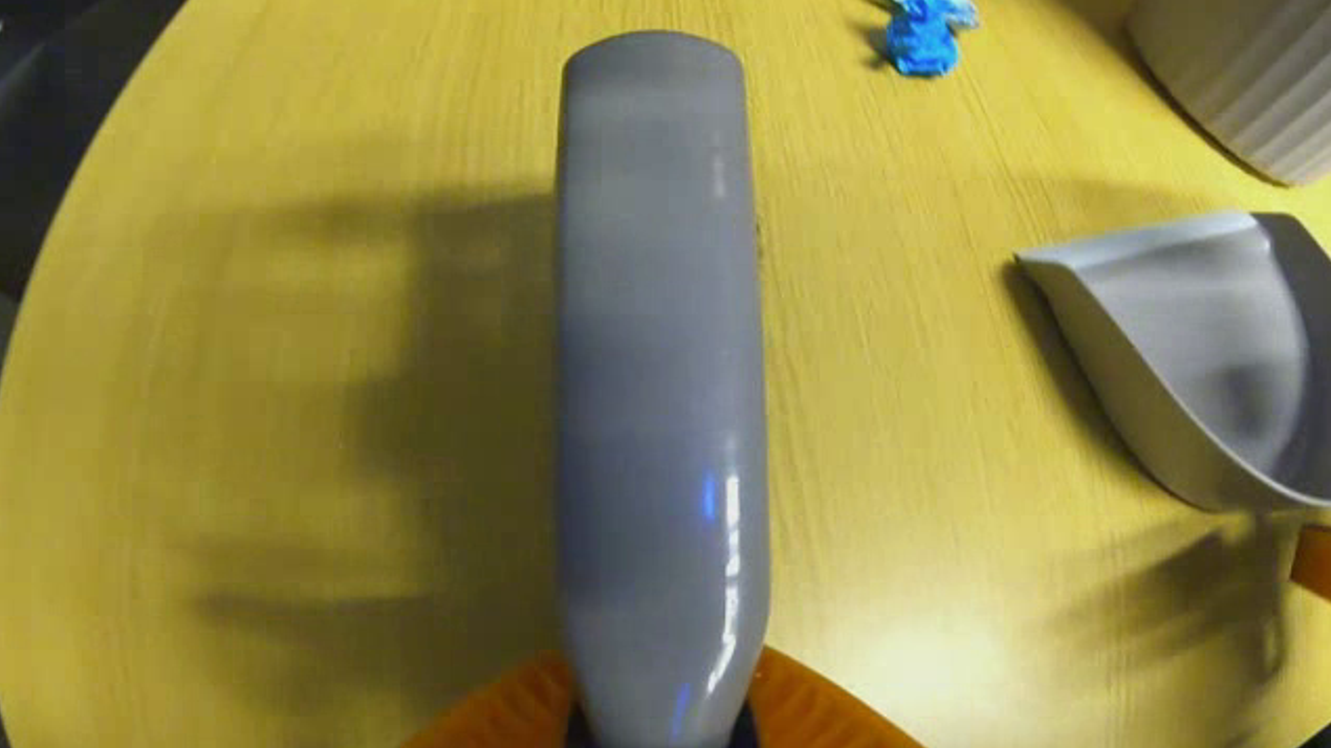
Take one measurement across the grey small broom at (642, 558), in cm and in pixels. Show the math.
Real size ≈ 3.2 cm
Opposite edges: (558, 558), (768, 558)
Apparent size = 768 - 558 = 210 px
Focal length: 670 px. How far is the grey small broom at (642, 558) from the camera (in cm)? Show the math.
Depth = focal length × real size / apparent size = 670 × 3.2 / 210 = 10.2 cm
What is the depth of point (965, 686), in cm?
17.0
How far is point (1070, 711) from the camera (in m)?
0.17
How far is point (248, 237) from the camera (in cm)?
21.2
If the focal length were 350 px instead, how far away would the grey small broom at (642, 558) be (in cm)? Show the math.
Depth = focal length × real size / apparent size = 350 × 3.2 / 210 = 5.3 cm
